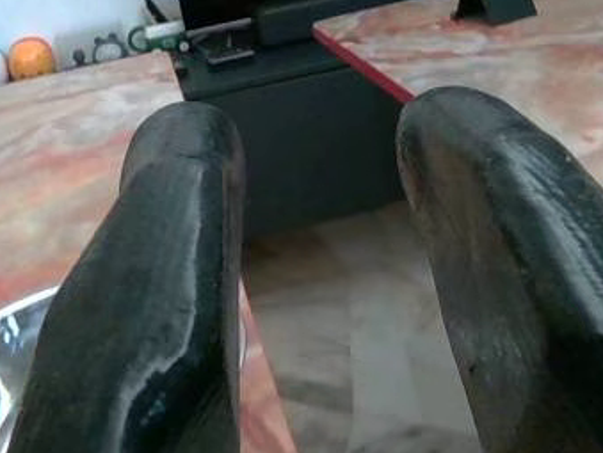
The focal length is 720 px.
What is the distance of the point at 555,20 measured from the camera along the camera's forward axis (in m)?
0.813

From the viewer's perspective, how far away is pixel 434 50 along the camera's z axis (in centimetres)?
79.0

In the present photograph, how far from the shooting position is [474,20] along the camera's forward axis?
87.4cm

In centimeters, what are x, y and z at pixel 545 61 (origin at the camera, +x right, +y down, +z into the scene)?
(23.0, -15.8, 69.1)

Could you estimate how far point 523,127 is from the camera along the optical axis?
8.1 centimetres

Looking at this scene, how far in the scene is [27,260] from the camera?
0.496 m

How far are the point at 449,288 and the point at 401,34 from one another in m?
0.833

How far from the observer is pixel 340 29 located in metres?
0.959

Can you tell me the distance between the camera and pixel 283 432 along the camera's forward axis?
1.076 feet

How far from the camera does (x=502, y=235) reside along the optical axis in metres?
0.070

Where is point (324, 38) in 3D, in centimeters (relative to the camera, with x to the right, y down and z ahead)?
(3.0, -25.3, 95.6)

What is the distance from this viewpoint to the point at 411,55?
0.787m

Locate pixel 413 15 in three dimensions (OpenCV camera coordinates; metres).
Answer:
(0.148, -0.282, 0.953)
